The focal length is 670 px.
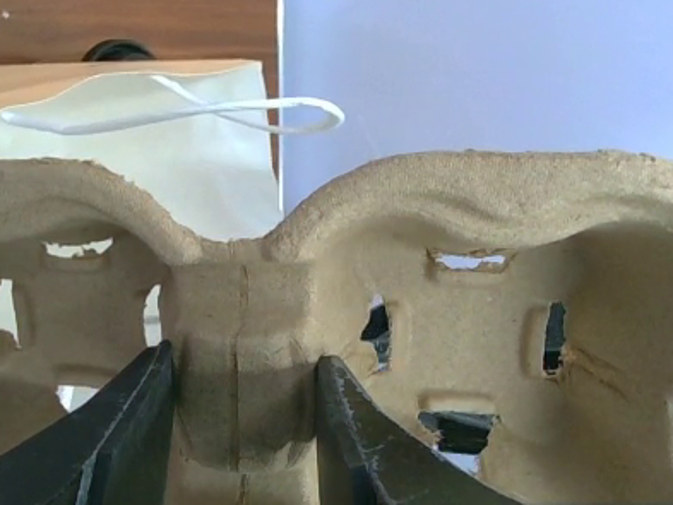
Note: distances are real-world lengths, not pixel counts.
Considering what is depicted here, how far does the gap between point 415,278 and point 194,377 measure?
5.6 cm

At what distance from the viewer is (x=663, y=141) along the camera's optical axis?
27.14 inches

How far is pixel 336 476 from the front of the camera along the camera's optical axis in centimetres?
7.6

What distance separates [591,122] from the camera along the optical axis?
0.72 metres

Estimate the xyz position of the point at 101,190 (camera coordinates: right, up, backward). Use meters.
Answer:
(-0.045, 0.012, -0.124)

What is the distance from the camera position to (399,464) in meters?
0.08

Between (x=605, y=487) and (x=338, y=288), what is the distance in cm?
7.5

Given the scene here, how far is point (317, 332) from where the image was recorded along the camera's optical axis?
13.5 cm

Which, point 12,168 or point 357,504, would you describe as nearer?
point 357,504

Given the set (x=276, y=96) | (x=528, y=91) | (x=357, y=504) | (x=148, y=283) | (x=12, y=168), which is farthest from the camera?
(x=276, y=96)

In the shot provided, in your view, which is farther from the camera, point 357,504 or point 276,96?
point 276,96

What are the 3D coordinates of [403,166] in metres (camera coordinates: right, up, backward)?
(0.013, 0.017, -0.130)

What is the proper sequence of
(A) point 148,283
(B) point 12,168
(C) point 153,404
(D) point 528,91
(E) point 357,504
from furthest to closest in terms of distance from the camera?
(D) point 528,91 → (A) point 148,283 → (B) point 12,168 → (C) point 153,404 → (E) point 357,504

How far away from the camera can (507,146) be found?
0.76m

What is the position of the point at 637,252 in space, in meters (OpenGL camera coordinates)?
(0.063, 0.000, -0.145)

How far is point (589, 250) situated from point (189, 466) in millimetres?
101

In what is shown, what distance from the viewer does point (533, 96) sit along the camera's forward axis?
0.74 metres

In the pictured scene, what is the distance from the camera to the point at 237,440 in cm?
13.4

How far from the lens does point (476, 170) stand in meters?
0.13

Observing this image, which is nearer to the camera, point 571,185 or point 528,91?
point 571,185

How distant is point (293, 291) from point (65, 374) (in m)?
0.07

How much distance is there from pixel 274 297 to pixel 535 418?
0.255ft

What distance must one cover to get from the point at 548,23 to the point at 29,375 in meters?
0.68
